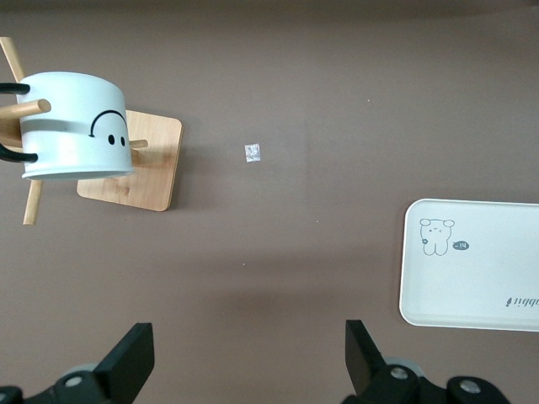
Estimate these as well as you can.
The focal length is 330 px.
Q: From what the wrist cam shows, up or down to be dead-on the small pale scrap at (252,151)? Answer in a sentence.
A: I'd say up.
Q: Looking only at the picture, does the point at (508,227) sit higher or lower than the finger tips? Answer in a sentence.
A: In the picture, the point at (508,227) appears higher than the finger tips.
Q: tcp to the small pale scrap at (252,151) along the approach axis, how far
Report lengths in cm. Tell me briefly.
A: 40.6 cm in the pointing direction.
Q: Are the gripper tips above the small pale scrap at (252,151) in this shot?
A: No.
